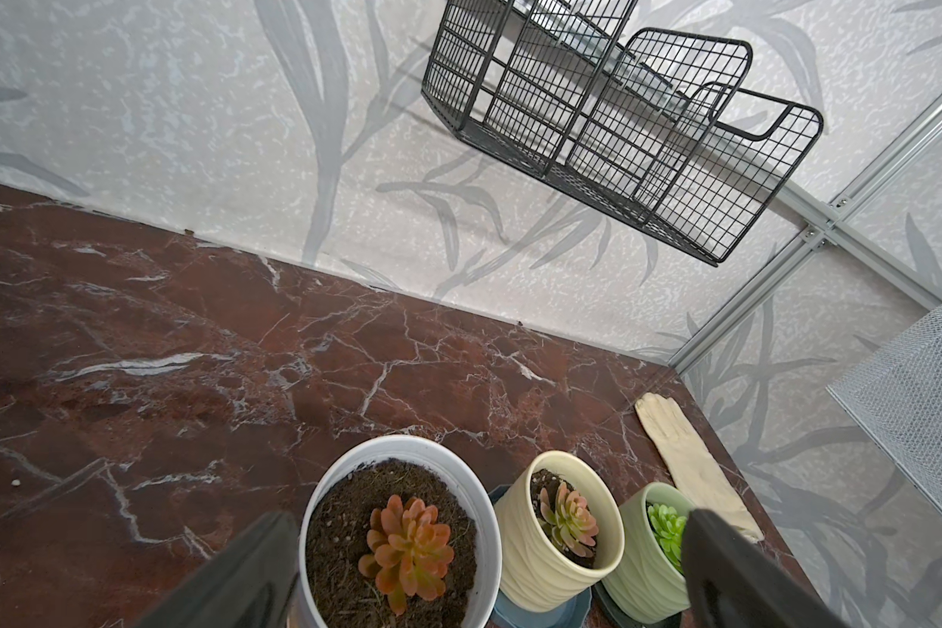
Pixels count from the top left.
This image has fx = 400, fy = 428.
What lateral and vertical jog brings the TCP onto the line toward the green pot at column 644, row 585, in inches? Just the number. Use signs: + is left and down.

[-6.1, 12.3]

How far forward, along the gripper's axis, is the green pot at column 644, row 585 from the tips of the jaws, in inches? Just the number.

6.6

